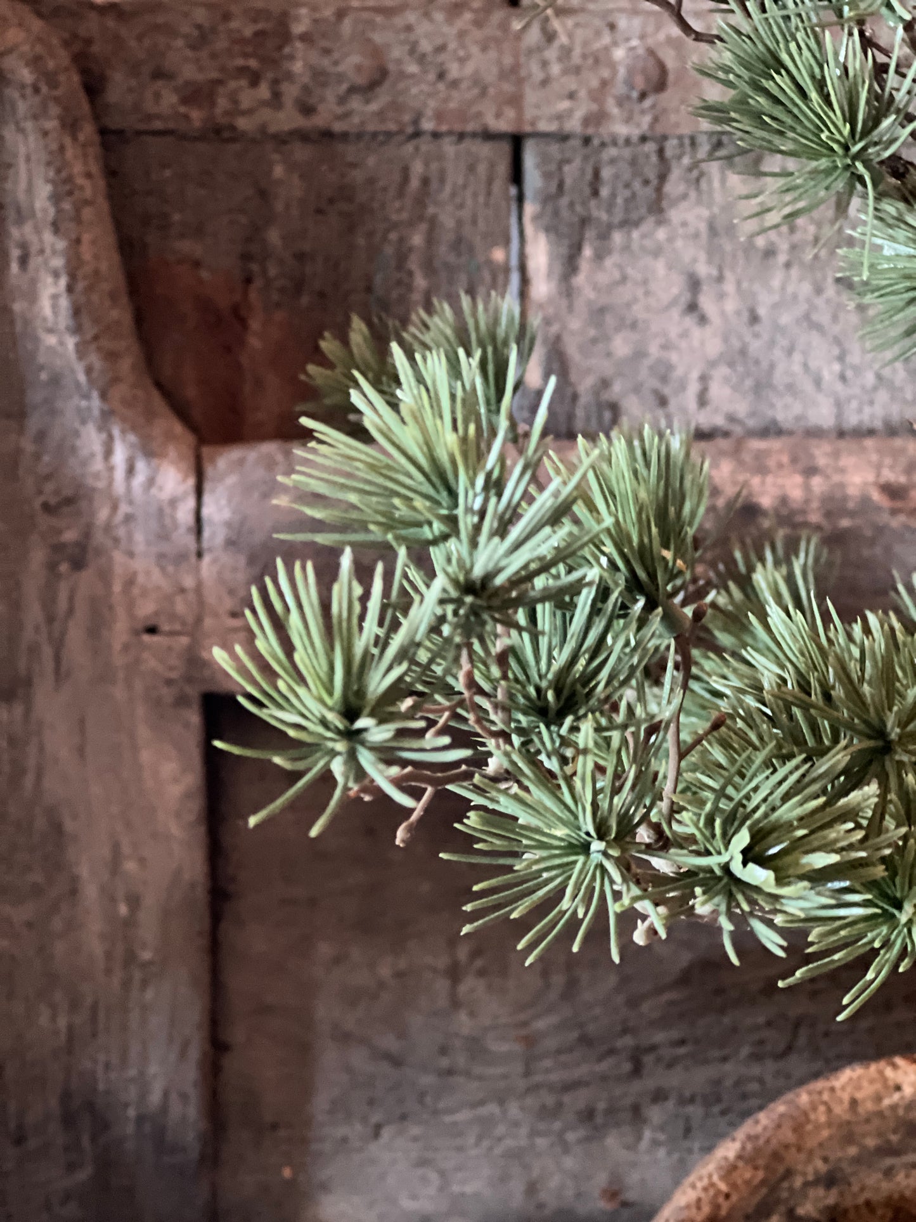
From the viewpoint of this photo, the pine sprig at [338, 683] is 47.3 cm away.
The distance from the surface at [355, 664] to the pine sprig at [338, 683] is 0.9 cm.
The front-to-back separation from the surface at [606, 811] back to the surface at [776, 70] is 12.1 cm.
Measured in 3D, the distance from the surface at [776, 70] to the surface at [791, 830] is 36.1 cm.
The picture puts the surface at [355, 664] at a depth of 47.7 cm.
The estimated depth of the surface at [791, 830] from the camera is 51.6 cm.
